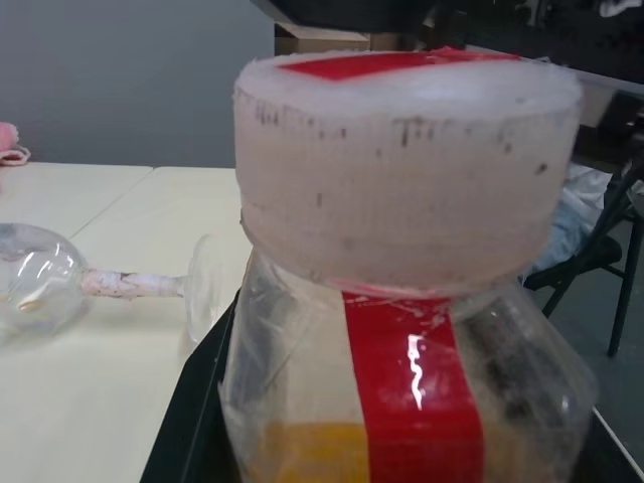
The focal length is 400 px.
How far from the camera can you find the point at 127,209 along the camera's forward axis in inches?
17.37

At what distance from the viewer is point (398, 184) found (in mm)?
78

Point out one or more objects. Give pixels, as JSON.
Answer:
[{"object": "wine glass", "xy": [59, 281]}]

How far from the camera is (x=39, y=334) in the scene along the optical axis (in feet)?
0.830

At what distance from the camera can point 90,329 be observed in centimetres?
25.9

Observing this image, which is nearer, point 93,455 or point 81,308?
point 93,455

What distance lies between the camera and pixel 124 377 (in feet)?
0.747

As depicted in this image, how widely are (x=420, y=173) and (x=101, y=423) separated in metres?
0.210

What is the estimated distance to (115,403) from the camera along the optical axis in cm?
21.3

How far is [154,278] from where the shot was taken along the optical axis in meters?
0.246

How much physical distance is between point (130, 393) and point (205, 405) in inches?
7.39

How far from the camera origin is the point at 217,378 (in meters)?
0.067

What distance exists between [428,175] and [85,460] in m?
0.205

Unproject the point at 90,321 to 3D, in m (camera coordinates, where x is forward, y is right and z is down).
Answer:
(0.265, -0.155, 0.052)

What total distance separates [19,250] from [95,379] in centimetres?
9.3

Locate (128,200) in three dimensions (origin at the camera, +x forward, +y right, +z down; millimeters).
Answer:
(461, -224, -50)
